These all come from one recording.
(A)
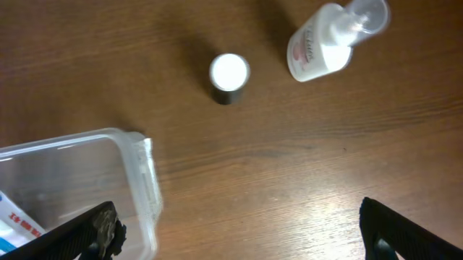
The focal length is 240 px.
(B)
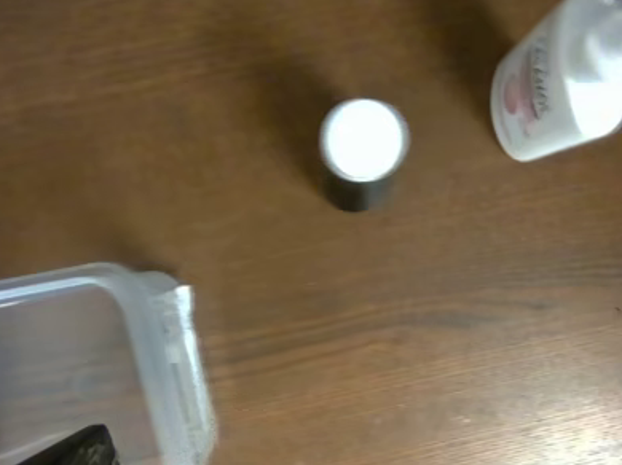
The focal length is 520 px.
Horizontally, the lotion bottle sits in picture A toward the right.
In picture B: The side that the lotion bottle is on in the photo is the right.
